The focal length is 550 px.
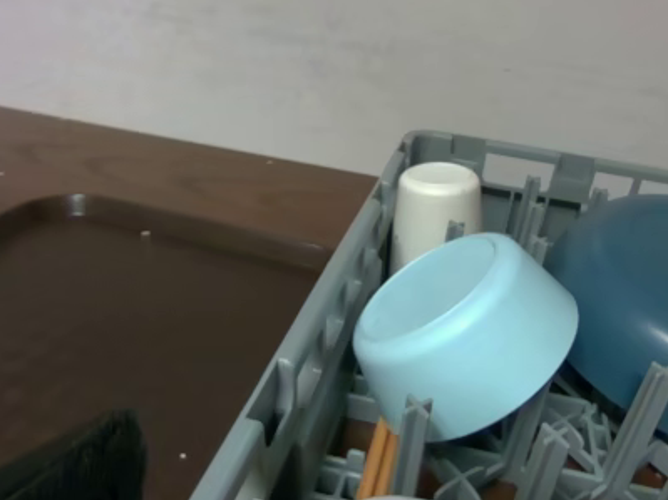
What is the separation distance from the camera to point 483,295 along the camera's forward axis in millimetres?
231

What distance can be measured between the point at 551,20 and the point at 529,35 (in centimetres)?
2.4

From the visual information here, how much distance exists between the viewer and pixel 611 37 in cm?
48.7

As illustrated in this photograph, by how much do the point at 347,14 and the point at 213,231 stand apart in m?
0.267

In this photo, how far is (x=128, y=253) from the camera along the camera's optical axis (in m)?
0.463

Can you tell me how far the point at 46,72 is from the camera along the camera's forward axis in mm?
722

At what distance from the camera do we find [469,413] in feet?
0.751

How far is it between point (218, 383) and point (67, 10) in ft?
1.788

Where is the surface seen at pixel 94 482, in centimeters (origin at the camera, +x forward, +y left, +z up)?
(8.6, 3.5, -3.5)

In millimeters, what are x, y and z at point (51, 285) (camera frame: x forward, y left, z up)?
(420, 203, -26)

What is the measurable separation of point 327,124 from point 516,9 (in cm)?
23.6

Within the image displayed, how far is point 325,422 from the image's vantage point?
0.884ft

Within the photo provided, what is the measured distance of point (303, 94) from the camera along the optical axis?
2.031ft

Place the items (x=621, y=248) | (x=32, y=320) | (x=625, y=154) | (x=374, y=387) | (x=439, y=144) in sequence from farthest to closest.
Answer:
(x=625, y=154)
(x=439, y=144)
(x=32, y=320)
(x=621, y=248)
(x=374, y=387)

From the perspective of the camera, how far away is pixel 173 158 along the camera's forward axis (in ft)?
2.123

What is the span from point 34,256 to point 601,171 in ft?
1.529

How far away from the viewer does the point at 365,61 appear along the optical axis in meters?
0.578

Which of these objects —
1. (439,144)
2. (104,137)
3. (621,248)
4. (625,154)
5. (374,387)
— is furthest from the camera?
(104,137)

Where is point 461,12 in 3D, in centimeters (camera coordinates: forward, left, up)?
(52.4, -12.6, 23.5)

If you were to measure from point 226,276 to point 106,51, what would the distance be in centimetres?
39.6

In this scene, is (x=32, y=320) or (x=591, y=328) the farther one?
(x=32, y=320)

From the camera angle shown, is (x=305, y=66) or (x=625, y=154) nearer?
(x=625, y=154)

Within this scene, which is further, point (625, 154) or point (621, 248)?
point (625, 154)
